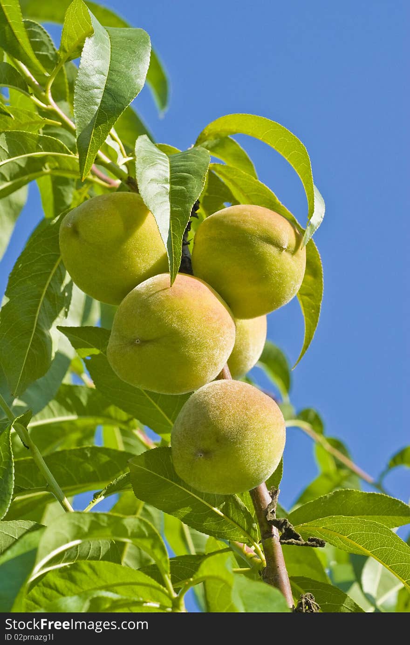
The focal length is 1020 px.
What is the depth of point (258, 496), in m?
0.485
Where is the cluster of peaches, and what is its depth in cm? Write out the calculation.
Location: (194, 323)
Endpoints: (137, 194), (259, 484)
Span in pixels = √((259 - 137)² + (484 - 194)²) = 315 px
Physical span ≈ 14.9 cm
Distance = focal length · physical span / span in pixels = 1020 · 14.9 / 315 = 48.2 cm
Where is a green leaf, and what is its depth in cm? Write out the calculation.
Location: (313, 261)
Endpoints: (228, 166), (317, 324)
Span in pixels = √((317 - 228)² + (324 - 166)²) = 181 px
Physical span ≈ 10.2 cm
Distance = focal length · physical span / span in pixels = 1020 · 10.2 / 181 = 57.5 cm
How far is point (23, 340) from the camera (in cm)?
55.9
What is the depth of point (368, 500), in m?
0.521
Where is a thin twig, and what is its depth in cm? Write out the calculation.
Location: (267, 533)
Endpoints: (224, 367), (290, 607)
Span in pixels = √((290 - 224)² + (607 - 367)²) = 249 px
Physical span ≈ 11.6 cm
Distance = focal length · physical span / span in pixels = 1020 · 11.6 / 249 = 47.5 cm
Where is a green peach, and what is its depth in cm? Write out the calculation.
Location: (170, 335)
Endpoints: (110, 363), (227, 308)
Span in pixels = √((227 - 110)² + (363 - 308)²) = 129 px
Physical span ≈ 6.0 cm
Distance = focal length · physical span / span in pixels = 1020 · 6.0 / 129 = 47.4 cm
